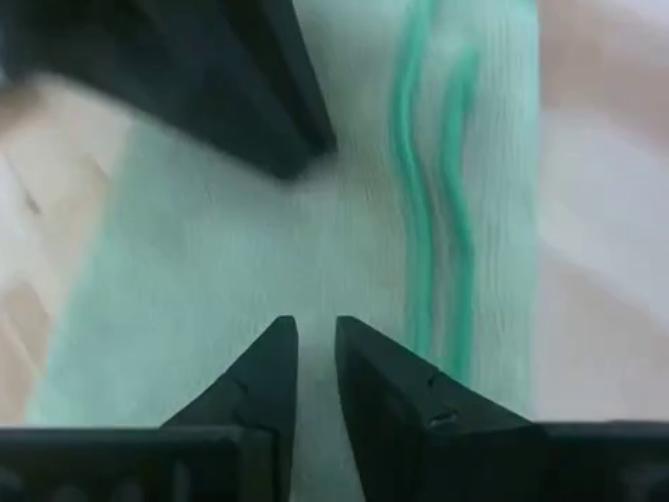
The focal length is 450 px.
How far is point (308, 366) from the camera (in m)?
0.141
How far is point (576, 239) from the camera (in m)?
0.134
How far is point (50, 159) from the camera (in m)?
0.207
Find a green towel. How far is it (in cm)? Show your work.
Pixel: (229, 248)
Endpoints: (95, 244), (534, 252)
Apparent span = √((534 − 95)² + (252 − 244)²) = 439 px
Real span ≈ 15.7 cm
Distance = focal length × real span / apparent span = 450 × 15.7 / 439 = 16.1 cm
